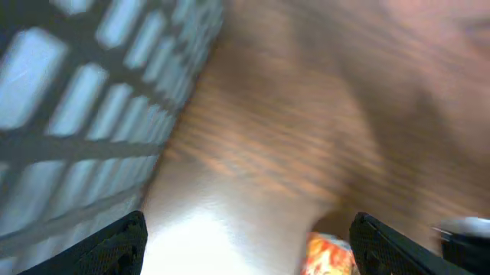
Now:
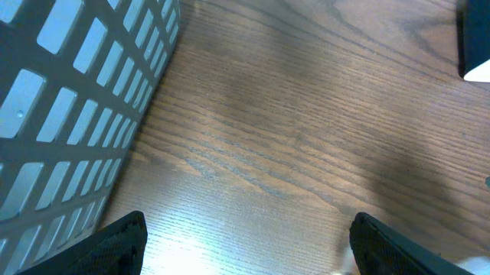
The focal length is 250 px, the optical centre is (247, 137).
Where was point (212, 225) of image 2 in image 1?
[242, 227]
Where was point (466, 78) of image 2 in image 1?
out of view
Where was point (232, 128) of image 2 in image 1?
[267, 129]
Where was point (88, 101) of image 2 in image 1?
[138, 97]
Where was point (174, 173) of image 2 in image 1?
[206, 172]
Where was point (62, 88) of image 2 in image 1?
[118, 85]
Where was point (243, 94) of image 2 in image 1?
[281, 94]
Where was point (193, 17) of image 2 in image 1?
[233, 14]
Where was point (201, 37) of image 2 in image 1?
[241, 34]
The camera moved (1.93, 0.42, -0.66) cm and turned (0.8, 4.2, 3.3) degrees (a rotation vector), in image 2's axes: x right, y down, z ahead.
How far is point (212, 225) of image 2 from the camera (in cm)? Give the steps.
In image 1: (242, 227)
Lens distortion: small
Without the rotation = (242, 227) rotated by (-0.8, -4.2, -3.3) degrees = (229, 232)
Disparity in x = 229 - 212 = 17 px
Pixels from centre = 229 - 247 = -18 px
Depth = (focal length * move right - pixels from centre * move ahead) / disparity = (250 * 1.93 - (-18) * (-0.66)) / 17 = (482.5 - 11.88) / 17 = 470.62 / 17 = 27.7 cm
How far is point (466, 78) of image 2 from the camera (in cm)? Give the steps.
In image 1: out of view, so can't triangulate
Depth by eye: about 30.8 cm
